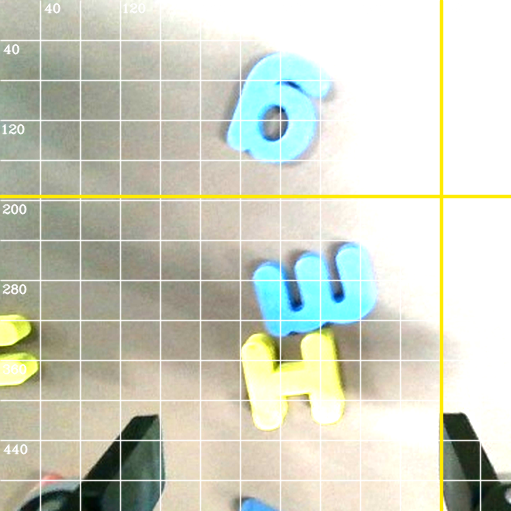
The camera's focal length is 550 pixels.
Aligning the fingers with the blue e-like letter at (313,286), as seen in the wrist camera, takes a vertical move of 0.04 m up.
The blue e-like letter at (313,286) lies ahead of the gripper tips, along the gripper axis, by 0.02 m.
